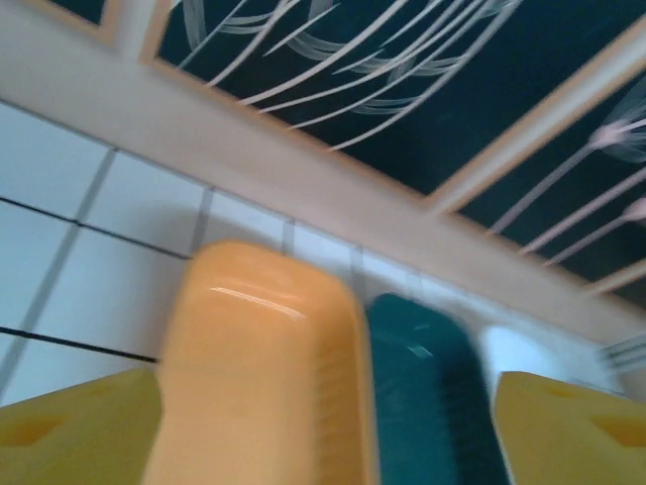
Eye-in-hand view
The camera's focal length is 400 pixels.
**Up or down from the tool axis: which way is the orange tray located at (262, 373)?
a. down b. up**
a. down

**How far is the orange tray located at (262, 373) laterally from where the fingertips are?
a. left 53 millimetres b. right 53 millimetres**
a. left 53 millimetres

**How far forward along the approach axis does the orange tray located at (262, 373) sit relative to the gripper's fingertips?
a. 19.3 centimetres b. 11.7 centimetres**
a. 19.3 centimetres

